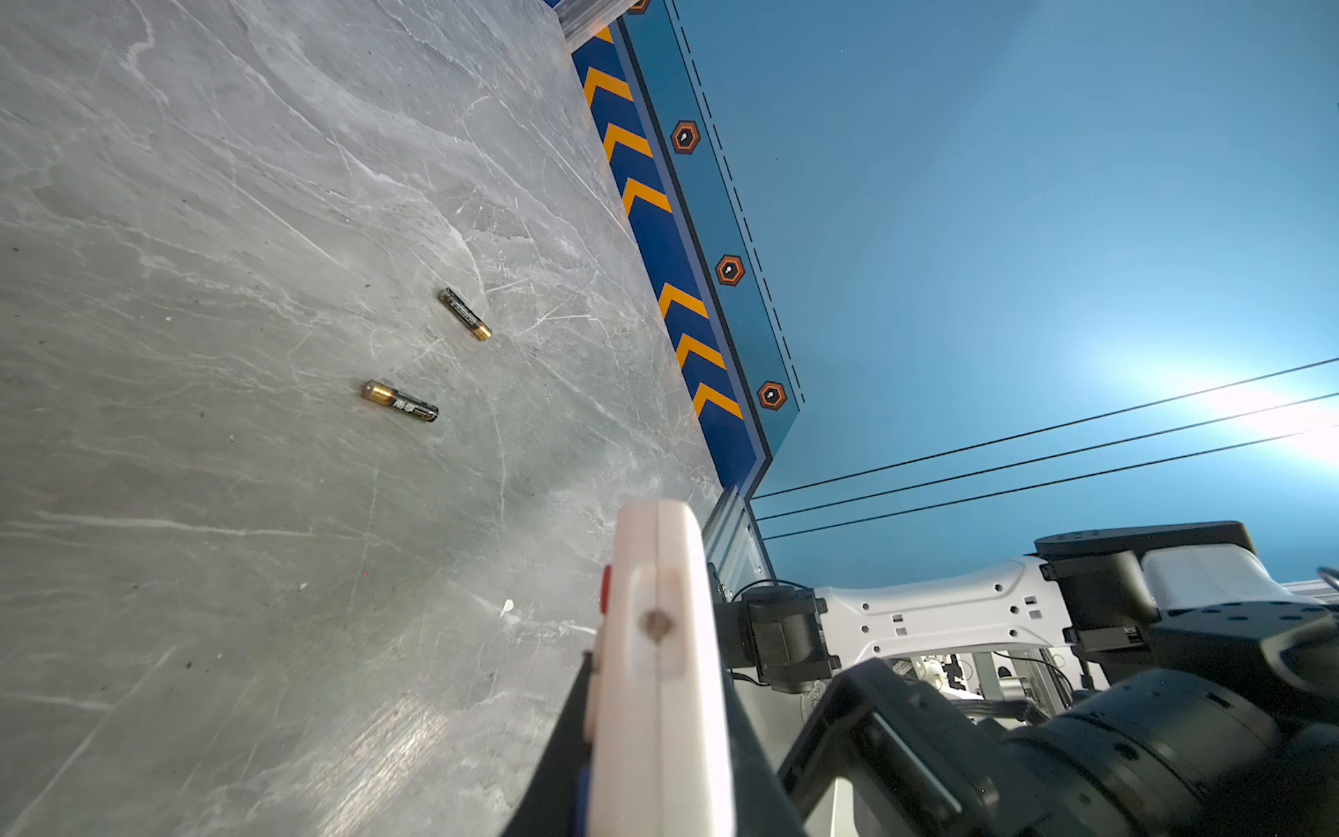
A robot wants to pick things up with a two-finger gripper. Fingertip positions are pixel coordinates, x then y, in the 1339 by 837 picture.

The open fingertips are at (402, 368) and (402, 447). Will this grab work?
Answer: Yes

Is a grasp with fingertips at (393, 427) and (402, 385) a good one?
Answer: Yes

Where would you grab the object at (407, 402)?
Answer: [[393, 430], [401, 381]]

